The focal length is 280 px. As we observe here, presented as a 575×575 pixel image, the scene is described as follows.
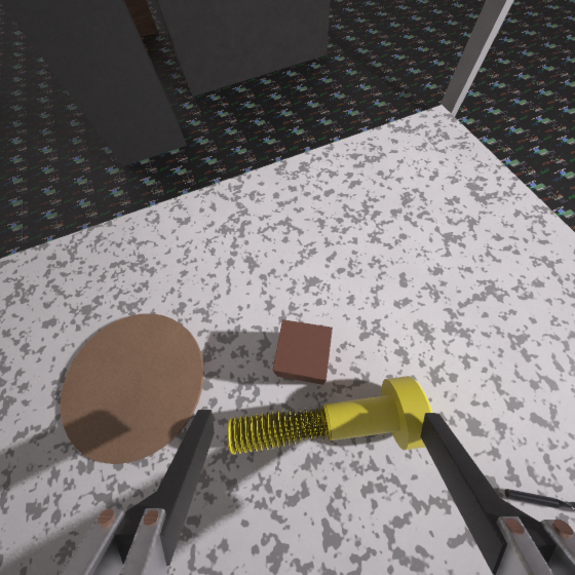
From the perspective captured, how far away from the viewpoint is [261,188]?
0.263 metres

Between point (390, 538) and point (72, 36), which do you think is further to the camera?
point (72, 36)

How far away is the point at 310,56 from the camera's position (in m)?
1.672

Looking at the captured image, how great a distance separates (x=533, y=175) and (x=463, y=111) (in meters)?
0.487

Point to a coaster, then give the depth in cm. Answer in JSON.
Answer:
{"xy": [131, 388], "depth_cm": 19.1}

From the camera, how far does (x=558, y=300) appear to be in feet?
0.664

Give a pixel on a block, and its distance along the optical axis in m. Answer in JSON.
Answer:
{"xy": [303, 351], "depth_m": 0.167}

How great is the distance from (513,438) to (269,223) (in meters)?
0.228

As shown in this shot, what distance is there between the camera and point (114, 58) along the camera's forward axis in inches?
41.28

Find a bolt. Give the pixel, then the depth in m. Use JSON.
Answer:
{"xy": [339, 420], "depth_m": 0.154}

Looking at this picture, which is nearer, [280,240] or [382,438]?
[382,438]

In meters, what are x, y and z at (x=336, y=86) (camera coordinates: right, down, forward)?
(0.276, -1.138, 1.573)

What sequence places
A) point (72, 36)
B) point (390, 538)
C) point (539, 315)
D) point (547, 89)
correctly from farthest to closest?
point (547, 89)
point (72, 36)
point (539, 315)
point (390, 538)

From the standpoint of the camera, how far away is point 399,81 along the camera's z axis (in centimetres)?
155.8

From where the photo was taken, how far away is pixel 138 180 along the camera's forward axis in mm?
1370

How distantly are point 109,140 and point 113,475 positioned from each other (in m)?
1.540

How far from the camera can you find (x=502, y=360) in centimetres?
18.8

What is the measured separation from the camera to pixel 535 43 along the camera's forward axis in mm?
1625

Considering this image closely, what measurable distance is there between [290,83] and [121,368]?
74.17 inches

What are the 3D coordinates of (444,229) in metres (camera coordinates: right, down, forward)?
(0.131, -0.049, 0.232)
